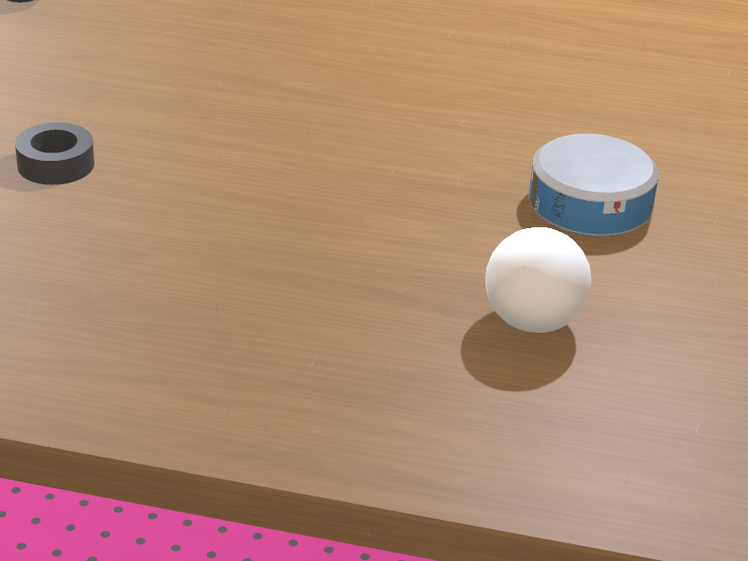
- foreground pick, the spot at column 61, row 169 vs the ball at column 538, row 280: the ball at column 538, row 280
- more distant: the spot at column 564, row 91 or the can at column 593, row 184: the spot at column 564, row 91
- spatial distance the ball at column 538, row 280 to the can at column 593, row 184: 14.3 centimeters
